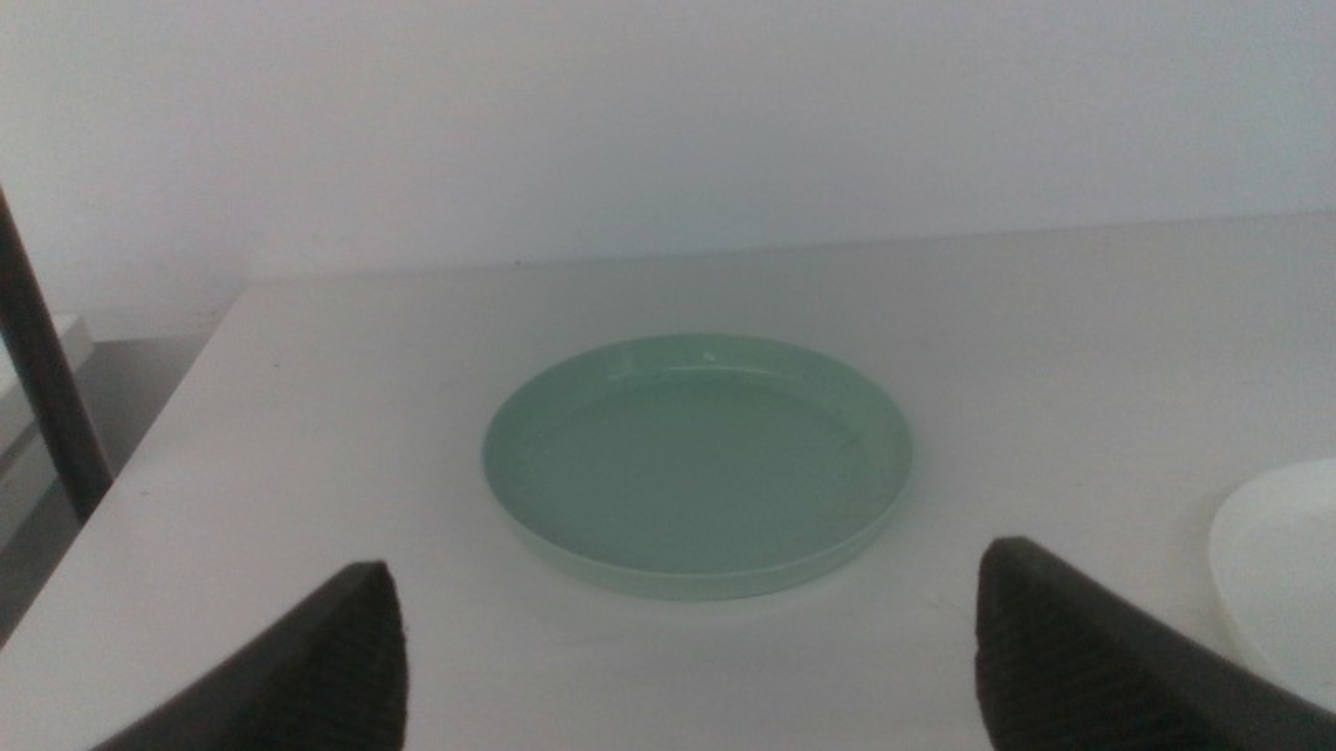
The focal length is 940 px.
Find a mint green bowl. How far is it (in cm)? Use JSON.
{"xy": [698, 455], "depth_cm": 42.5}
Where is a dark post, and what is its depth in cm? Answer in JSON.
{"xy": [26, 320], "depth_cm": 38.4}
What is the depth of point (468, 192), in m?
0.601
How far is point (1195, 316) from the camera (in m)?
0.537
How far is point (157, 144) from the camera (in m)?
0.570
